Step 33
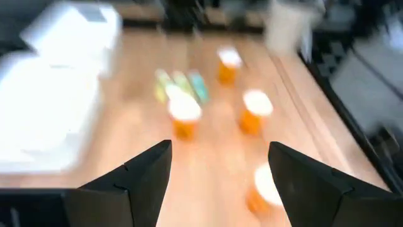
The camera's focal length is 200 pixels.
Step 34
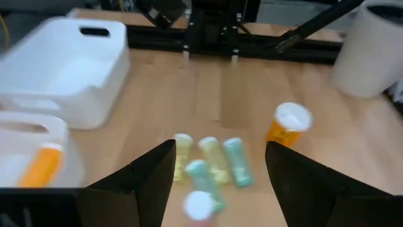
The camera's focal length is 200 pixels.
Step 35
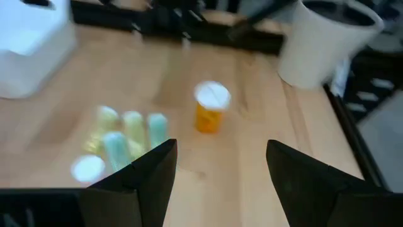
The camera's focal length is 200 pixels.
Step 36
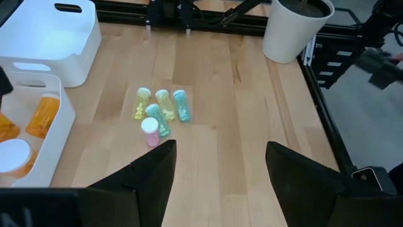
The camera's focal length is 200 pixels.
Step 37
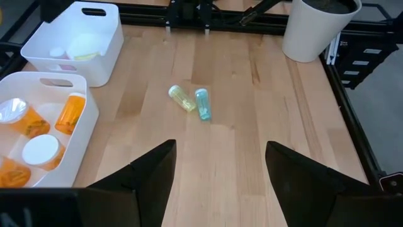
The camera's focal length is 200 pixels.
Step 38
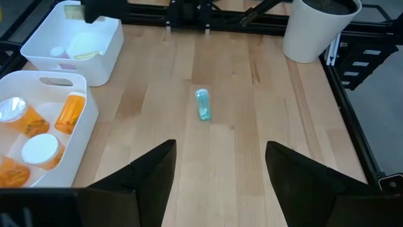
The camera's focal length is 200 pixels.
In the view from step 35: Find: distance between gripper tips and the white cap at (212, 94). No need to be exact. Looks like 167 millimeters.
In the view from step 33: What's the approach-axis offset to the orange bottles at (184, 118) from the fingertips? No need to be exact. Estimated 208 millimeters.
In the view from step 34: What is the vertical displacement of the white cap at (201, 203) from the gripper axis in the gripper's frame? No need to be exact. About 88 millimeters down.
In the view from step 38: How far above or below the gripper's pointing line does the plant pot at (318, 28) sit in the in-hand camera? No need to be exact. Approximately 83 millimeters up.
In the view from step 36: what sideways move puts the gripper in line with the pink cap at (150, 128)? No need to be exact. It comes to 94 millimeters left.
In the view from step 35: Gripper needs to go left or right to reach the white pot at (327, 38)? It's right for the white pot at (327, 38).
